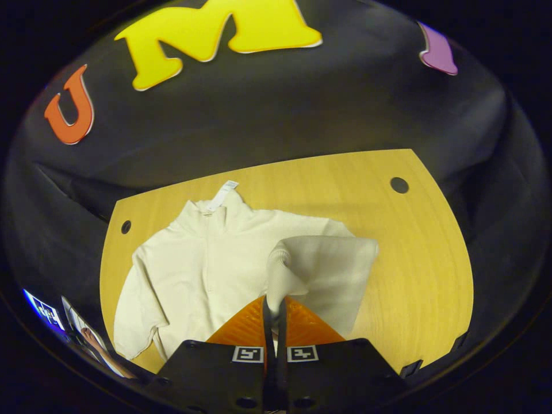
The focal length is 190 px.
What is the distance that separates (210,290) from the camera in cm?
32.9

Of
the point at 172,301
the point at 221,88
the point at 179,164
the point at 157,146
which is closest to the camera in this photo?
the point at 221,88

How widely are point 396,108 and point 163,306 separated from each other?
77.9 cm

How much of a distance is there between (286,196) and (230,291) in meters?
0.277

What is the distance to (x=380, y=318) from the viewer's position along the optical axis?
0.834 ft

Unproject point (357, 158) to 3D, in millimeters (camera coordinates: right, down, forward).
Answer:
(238, -160, 483)

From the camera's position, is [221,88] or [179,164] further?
[179,164]

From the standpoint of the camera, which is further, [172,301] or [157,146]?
[157,146]

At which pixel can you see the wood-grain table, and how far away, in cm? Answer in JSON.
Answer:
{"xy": [423, 270], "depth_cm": 28.3}

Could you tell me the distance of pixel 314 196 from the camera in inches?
17.14

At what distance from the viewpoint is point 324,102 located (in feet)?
1.066

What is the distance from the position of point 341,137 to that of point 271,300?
0.456 metres

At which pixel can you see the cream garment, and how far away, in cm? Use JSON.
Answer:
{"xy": [204, 259], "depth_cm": 37.4}

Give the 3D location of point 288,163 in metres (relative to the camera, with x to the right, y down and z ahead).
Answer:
(0.035, -0.141, 0.511)

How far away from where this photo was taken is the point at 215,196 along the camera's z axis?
48.2 cm

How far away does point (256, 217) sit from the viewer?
1.343 ft

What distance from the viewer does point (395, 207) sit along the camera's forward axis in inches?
14.94

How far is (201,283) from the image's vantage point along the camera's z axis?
0.340 metres

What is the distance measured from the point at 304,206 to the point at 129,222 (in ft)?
1.890
